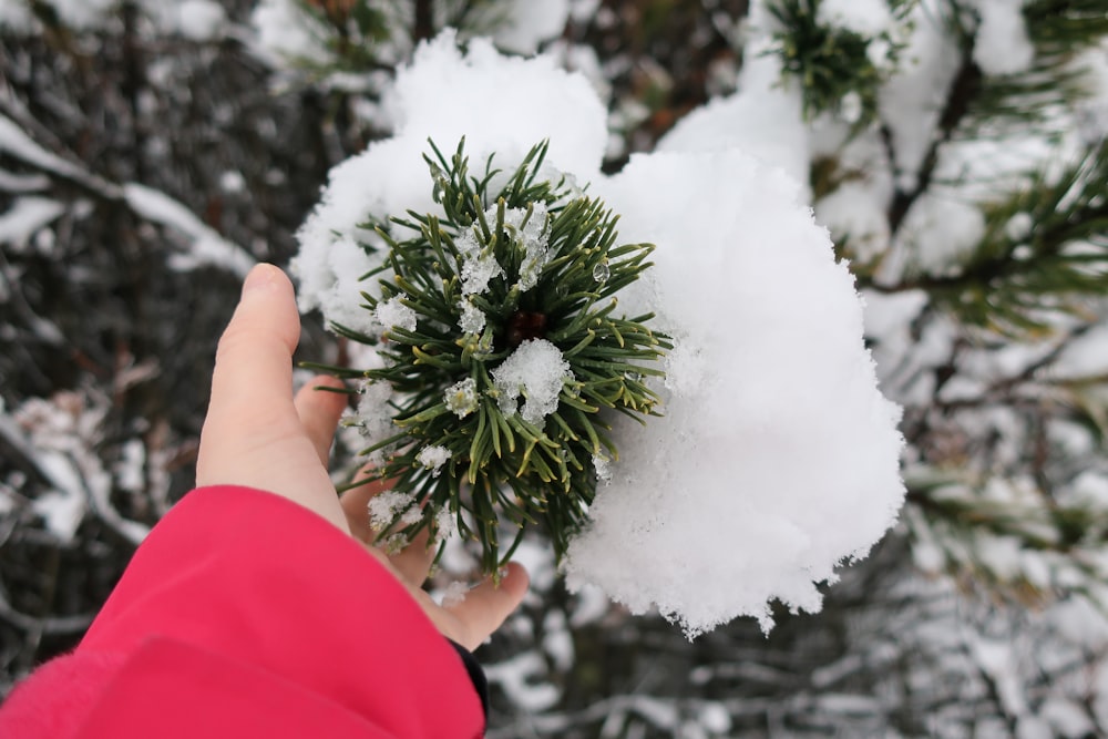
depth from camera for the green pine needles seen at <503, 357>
around 7.1 inches
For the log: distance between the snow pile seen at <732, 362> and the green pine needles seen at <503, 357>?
around 2.3 inches
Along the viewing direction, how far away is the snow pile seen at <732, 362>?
around 7.5 inches
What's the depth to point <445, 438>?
around 7.0 inches
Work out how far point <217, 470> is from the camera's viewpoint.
around 7.5 inches
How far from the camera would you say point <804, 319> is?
around 7.4 inches
